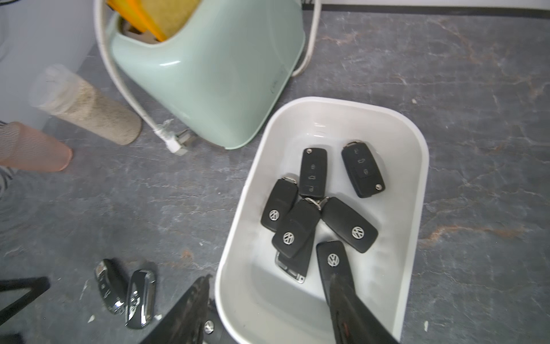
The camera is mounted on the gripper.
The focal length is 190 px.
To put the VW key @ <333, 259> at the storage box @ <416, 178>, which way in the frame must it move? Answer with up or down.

up

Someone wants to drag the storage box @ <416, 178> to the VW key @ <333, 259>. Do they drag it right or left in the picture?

left

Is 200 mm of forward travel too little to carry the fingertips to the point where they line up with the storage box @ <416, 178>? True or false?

false

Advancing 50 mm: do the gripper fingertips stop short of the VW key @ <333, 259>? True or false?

true

